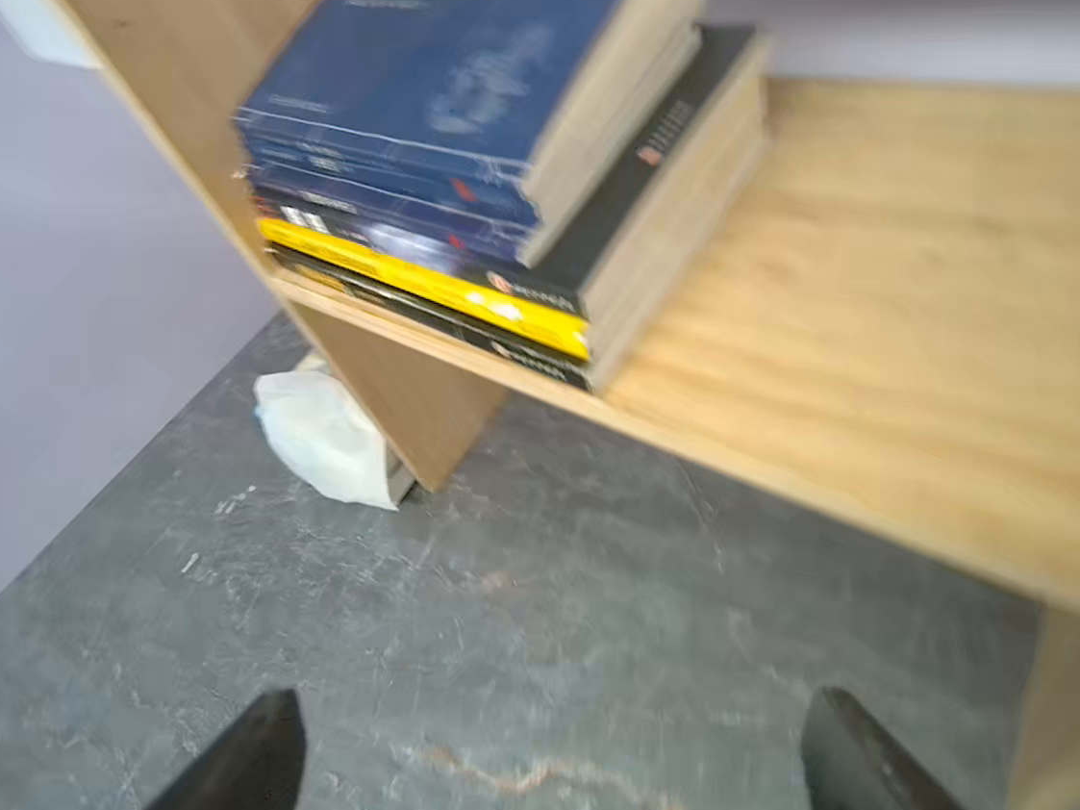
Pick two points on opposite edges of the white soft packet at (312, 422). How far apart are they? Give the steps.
True size ≈ 13.8 cm
Edges: (275, 373), (378, 508)
Apparent size = √((378 - 275)² + (508 - 373)²) = 170 px
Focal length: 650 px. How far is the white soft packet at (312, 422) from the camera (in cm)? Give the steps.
Distance from the camera = focal length × true size / apparent size = 650 × 13.8 / 170 = 52.8 cm
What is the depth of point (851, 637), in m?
0.355
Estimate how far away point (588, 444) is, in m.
0.486
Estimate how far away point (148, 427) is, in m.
0.648
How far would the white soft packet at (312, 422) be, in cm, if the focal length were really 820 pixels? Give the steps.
Distance from the camera = focal length × true size / apparent size = 820 × 13.8 / 170 = 66.6 cm
